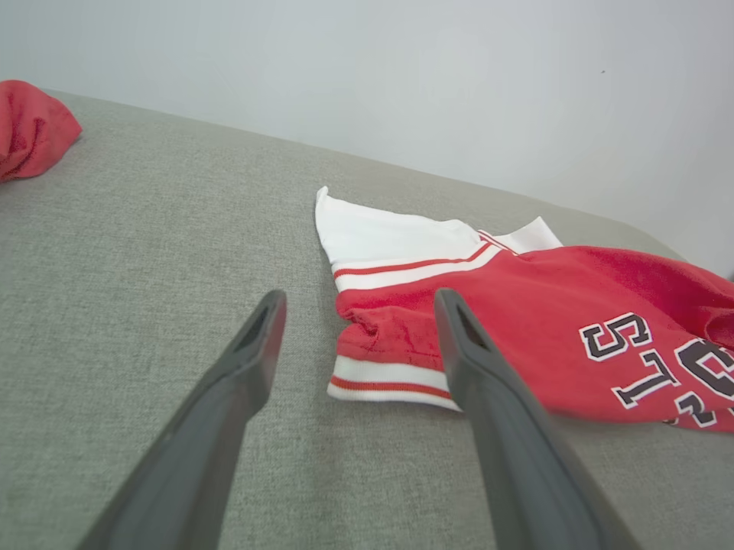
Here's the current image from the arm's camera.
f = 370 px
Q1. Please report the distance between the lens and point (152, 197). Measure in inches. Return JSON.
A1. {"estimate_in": 8.9}

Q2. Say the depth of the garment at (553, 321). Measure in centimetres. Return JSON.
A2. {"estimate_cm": 23.2}

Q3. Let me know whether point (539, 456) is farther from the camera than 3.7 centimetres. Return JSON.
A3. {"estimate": true}

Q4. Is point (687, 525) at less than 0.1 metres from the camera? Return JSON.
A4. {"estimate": false}

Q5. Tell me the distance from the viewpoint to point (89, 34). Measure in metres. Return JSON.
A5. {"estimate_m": 0.484}

